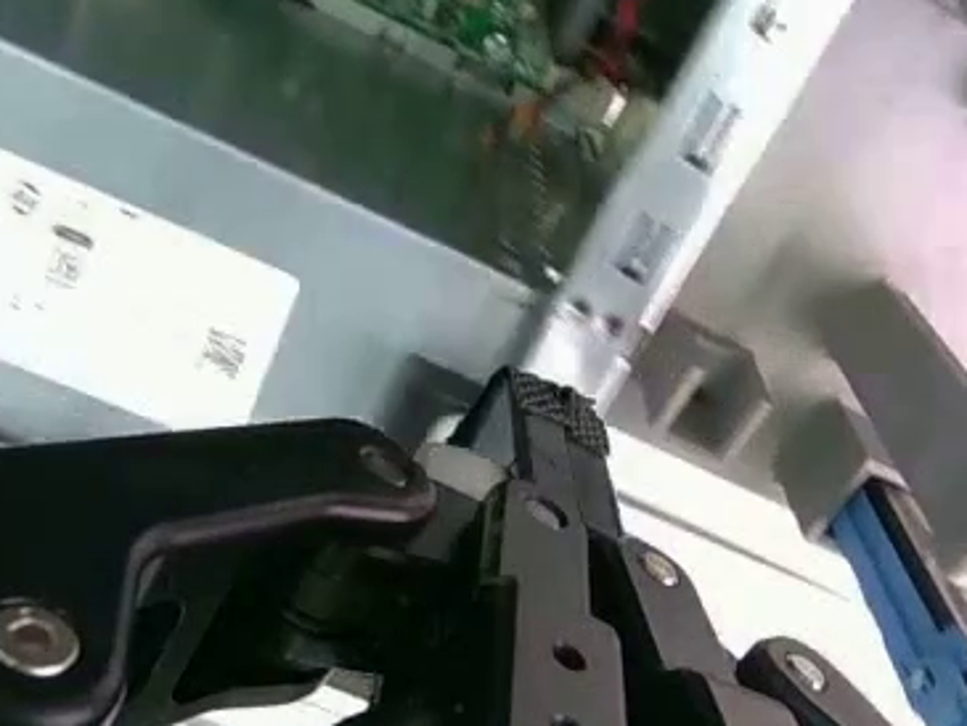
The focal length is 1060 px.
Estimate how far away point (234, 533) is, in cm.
9.4
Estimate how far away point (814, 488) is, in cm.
37.2
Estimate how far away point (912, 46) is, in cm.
31.5
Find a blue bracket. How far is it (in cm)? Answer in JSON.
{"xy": [931, 653], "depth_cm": 29.2}
